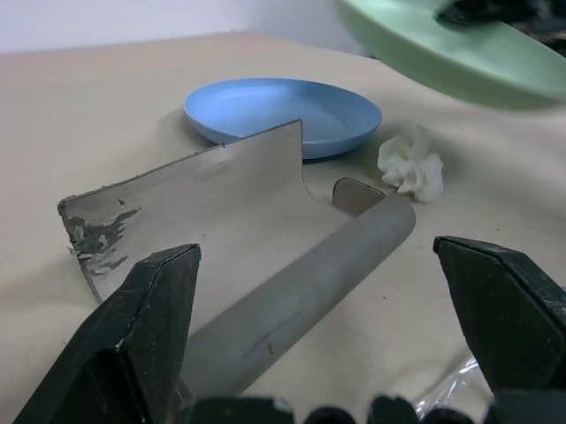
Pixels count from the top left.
- What's the distance to the point at (550, 290) from the camera position in centimetres?
- 6.6 cm
- Depth of the point at (173, 276) from the viewer in centimetres?
- 8.2 cm
- Guess how far the point at (256, 109) is from the lens. Measure in centimetres.
- 36.2 cm
- depth of the point at (259, 89)
Measure in centimetres.
- 39.9 cm
- What's the camera depth reading for the point at (157, 120) in centimetres?
- 33.6 cm
- What's the camera depth reading for the point at (371, 123) in centimetres?
- 32.3 cm
- How far into the scene is the point at (171, 256), counting from the camera in centimetres?
- 8.5 cm
